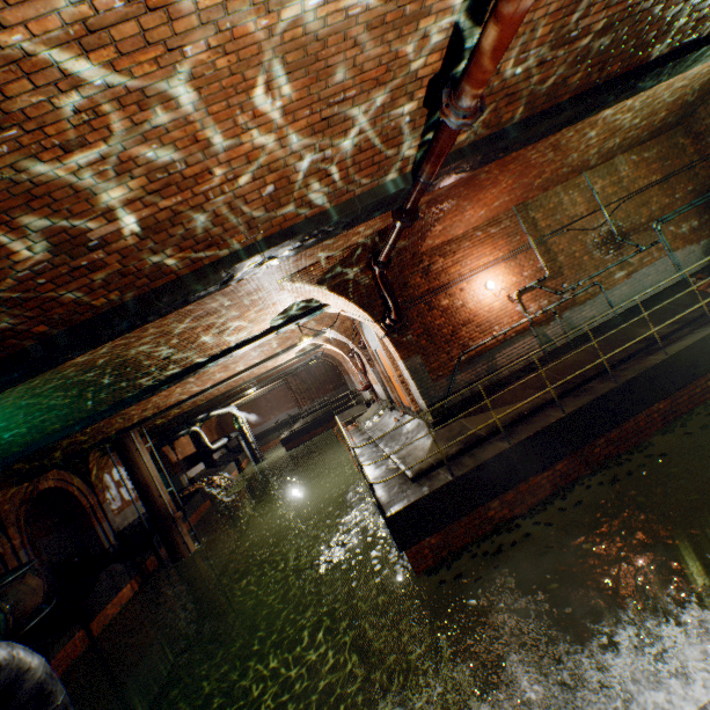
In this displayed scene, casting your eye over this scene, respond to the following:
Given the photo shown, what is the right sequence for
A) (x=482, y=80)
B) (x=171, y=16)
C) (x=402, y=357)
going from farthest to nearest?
(x=402, y=357), (x=482, y=80), (x=171, y=16)

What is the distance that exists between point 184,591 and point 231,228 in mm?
18993

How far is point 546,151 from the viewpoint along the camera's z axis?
7.59 m

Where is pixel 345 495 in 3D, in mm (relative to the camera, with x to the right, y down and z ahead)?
(-640, 9686, 25495)

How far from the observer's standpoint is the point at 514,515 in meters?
6.92

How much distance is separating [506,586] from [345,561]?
11.9 metres

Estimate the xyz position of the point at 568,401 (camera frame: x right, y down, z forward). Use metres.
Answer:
(4.41, 0.96, 7.68)

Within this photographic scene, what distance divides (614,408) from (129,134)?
846cm

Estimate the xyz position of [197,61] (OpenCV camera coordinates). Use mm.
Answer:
(-957, -1779, 2262)

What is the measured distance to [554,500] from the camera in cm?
703

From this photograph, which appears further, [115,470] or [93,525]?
[115,470]

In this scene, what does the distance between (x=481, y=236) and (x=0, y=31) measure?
950 centimetres

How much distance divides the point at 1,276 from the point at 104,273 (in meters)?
0.72

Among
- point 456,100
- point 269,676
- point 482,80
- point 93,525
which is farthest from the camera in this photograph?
point 93,525

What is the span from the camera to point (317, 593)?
15.9 m

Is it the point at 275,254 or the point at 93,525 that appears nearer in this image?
the point at 275,254

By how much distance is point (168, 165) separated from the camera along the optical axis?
2.85 m

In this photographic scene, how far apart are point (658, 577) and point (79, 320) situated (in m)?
10.4

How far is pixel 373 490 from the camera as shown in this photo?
26.7 ft

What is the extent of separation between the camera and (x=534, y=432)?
7.02m

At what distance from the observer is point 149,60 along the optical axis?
212cm

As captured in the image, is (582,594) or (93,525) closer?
(582,594)

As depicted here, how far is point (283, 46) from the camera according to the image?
245cm
